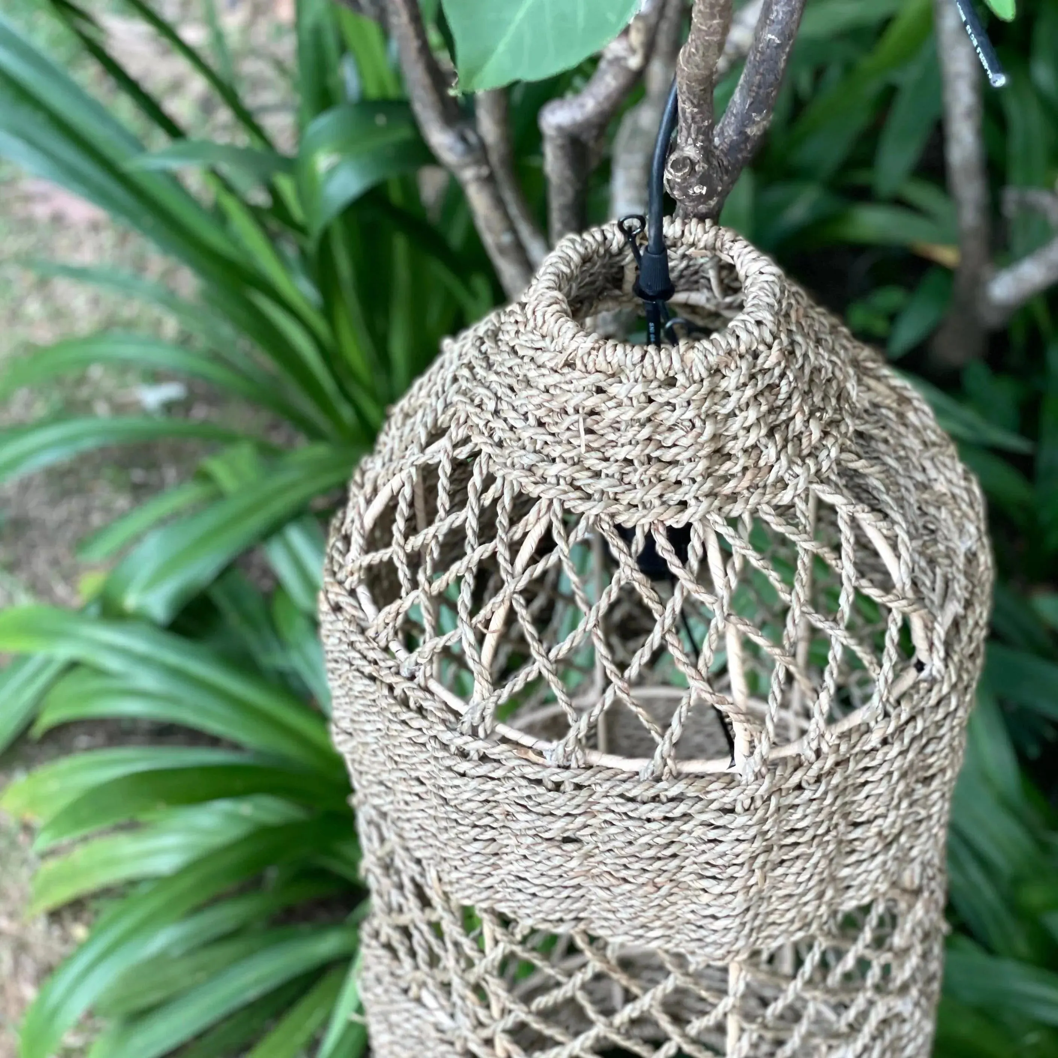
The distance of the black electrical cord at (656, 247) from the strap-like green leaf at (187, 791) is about 53 centimeters.
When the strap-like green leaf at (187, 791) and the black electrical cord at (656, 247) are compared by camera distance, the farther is the strap-like green leaf.
